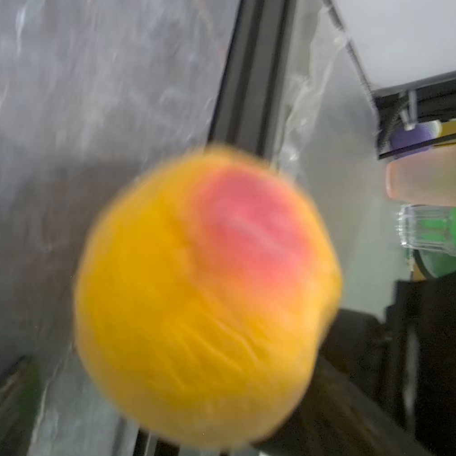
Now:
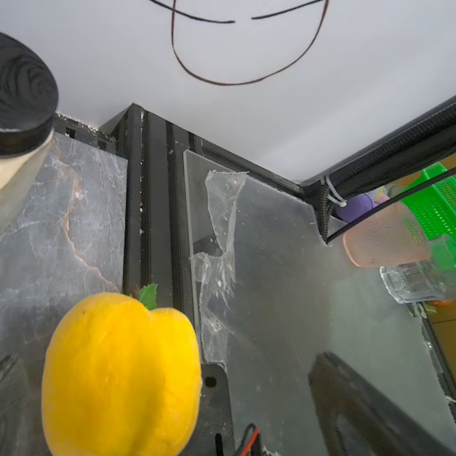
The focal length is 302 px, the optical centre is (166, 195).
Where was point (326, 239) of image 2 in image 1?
[379, 155]
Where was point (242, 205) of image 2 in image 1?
[334, 70]
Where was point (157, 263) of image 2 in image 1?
[259, 60]
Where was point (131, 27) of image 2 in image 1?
out of view
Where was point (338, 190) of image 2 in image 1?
[420, 106]
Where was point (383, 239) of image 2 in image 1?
[431, 176]
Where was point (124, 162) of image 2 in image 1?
out of view
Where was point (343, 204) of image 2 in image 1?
[410, 126]
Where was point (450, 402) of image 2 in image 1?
hidden
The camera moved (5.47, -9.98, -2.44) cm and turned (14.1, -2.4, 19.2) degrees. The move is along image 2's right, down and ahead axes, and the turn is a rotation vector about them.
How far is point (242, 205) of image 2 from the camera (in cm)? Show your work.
Match in image 1: (334, 70)
Lens distortion: small, but non-square pixels can throw off triangulation
Estimated depth: about 32.7 cm
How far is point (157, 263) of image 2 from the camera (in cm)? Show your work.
Match in image 1: (259, 60)
Lens distortion: small, but non-square pixels can throw off triangulation
Estimated depth: about 23.6 cm
